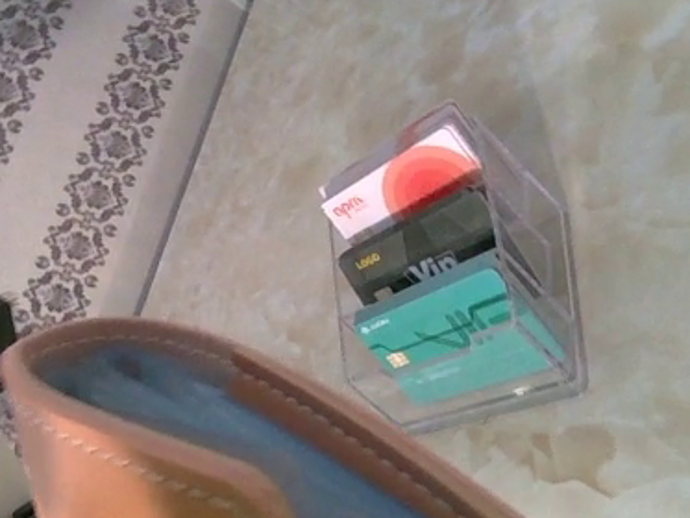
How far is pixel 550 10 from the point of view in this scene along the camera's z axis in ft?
1.42

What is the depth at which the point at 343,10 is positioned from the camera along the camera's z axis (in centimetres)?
63.3

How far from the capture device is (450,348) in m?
0.35

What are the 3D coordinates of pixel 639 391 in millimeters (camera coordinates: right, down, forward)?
(116, 53, 303)

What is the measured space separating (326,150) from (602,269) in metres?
0.27

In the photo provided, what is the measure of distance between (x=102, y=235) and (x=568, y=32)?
0.53 metres

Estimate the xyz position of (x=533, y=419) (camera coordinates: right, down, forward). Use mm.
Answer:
(83, 72, 334)

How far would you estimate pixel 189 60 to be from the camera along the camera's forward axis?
32.70 inches

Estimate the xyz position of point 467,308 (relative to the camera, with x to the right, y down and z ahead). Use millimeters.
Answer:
(53, 22, 330)

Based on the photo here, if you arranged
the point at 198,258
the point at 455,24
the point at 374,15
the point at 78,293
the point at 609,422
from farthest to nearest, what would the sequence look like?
the point at 78,293
the point at 198,258
the point at 374,15
the point at 455,24
the point at 609,422

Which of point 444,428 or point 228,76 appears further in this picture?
point 228,76

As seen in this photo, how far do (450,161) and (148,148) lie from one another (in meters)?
0.54

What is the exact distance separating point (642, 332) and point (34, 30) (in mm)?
659

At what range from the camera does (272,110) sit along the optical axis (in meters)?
0.67

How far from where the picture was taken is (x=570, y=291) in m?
0.34

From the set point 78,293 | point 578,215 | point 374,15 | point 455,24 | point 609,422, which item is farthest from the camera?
point 78,293

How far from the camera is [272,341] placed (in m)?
0.52

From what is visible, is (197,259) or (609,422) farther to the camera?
(197,259)

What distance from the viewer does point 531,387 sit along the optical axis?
33.4cm

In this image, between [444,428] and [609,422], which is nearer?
[609,422]

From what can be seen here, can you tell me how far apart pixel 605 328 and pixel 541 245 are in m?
0.04

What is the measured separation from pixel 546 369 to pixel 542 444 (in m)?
0.03

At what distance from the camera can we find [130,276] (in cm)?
78.7
